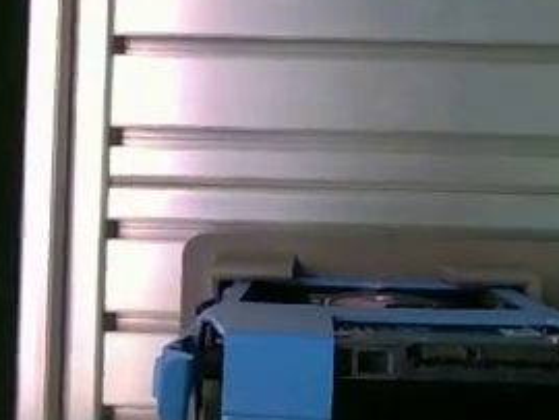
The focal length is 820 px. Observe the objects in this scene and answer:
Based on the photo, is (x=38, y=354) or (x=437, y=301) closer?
(x=437, y=301)

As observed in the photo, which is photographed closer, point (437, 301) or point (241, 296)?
point (241, 296)

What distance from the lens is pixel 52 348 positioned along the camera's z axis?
36.1cm

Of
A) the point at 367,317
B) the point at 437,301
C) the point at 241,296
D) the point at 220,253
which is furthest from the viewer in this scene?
the point at 220,253

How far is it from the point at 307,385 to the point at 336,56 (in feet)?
0.617

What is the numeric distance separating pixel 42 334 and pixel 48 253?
0.113ft

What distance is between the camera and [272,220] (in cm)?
35.2

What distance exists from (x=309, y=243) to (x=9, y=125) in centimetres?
90.7

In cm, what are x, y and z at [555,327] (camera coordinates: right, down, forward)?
(7.5, 3.2, 22.3)

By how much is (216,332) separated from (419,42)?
18.6 centimetres

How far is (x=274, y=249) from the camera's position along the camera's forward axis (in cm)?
34.5

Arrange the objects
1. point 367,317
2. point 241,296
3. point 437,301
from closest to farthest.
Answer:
point 367,317
point 241,296
point 437,301

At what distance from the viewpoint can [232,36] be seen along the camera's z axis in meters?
0.350

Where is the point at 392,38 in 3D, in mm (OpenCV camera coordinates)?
(49, -74, 347)

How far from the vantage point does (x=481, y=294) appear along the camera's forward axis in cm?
30.2

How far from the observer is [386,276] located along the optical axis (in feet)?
1.117

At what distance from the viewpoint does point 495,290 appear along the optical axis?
0.989 feet

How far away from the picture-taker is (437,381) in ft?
0.649

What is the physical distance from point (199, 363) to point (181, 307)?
0.497ft

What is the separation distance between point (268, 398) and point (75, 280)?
0.183 metres

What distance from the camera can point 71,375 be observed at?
1.191 feet

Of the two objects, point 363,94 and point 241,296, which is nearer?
point 241,296

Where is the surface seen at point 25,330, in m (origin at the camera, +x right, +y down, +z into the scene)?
(-0.108, 0.051, 0.357)
